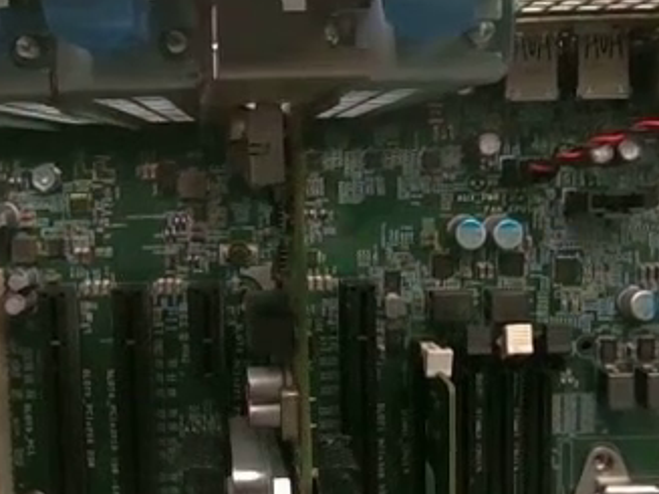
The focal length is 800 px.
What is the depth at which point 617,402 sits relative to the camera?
22.9cm

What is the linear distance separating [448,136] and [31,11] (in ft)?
0.461

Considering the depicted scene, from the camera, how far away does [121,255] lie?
0.215 meters

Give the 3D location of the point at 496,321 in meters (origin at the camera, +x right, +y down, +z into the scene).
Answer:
(0.044, 0.020, 0.222)

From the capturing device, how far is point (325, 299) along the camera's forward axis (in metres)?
0.222

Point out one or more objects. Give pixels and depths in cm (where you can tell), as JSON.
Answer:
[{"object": "gpu", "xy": [295, 313]}, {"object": "motherboard", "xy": [144, 236], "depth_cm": 21.5}]

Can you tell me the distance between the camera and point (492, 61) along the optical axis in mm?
110

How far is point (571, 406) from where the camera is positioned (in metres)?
0.232

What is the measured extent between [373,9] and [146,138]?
119 millimetres

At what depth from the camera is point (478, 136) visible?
0.221 meters

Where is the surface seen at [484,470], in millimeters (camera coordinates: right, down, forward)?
(42, 61, 229)

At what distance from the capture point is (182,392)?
0.221 m

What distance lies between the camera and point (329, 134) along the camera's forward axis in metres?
0.217

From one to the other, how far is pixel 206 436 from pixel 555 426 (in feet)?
0.317

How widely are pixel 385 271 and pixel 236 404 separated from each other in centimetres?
5.5

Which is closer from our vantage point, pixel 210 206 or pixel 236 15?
pixel 236 15

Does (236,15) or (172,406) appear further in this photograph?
(172,406)

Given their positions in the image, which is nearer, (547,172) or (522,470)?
(547,172)
